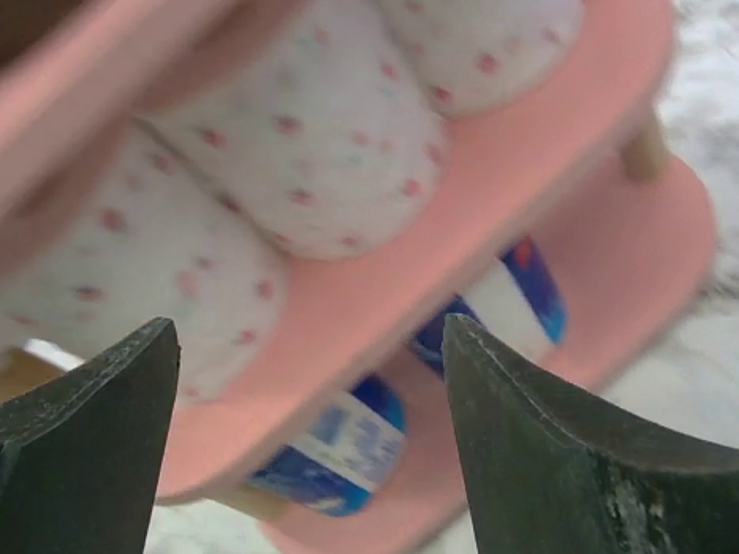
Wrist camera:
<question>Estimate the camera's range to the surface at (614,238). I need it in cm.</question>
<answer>About 43.2 centimeters</answer>
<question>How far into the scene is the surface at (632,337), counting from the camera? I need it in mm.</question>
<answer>About 396 millimeters</answer>
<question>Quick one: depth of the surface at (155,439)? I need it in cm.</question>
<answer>About 12.6 centimeters</answer>
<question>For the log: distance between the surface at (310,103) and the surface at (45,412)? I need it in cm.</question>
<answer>About 17.9 centimeters</answer>
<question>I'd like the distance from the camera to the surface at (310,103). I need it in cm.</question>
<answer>About 24.1 centimeters</answer>
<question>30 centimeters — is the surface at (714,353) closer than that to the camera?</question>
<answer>Nope</answer>
